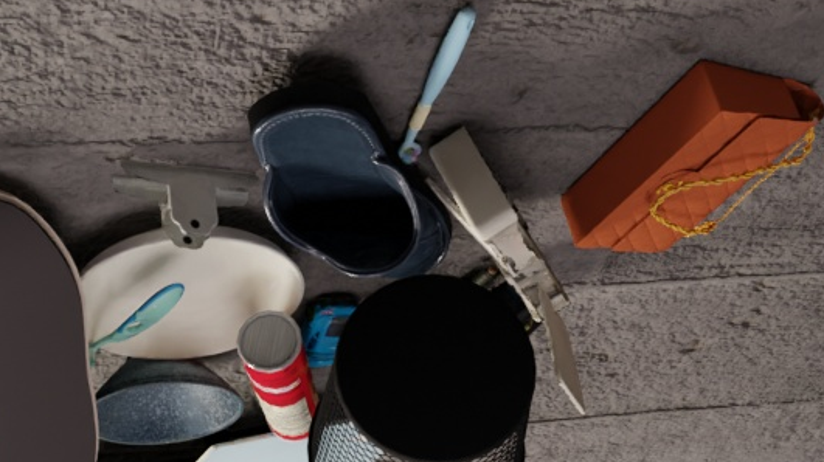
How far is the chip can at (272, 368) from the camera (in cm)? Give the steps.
Opposite edges: (261, 312), (293, 440)
True size across the view ≈ 11.0 cm
Apparent size = √((293 − 261)² + (440 − 312)²) = 132 px
Focal length ≈ 1420 px
Distance = focal length × true size / apparent size = 1420 × 11.0 / 132 = 118.3 cm
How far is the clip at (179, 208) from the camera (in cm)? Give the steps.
Opposite edges: (113, 183), (260, 198)
True size across the view ≈ 10.3 cm
Apparent size = √((260 − 113)² + (198 − 183)²) = 148 px
Distance = focal length × true size / apparent size = 1420 × 10.3 / 148 = 98.8 cm
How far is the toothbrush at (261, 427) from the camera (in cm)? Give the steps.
Opposite edges: (207, 445), (345, 419)
True size across the view ≈ 13.5 cm
Apparent size = √((345 − 207)² + (445 − 419)²) = 140 px
Distance = focal length × true size / apparent size = 1420 × 13.5 / 140 = 136.9 cm
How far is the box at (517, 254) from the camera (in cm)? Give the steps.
Opposite edges: (428, 150), (586, 411)
True size across the view ≈ 21.4 cm
Apparent size = √((586 − 428)² + (411 − 150)²) = 305 px
Distance = focal length × true size / apparent size = 1420 × 21.4 / 305 = 99.6 cm
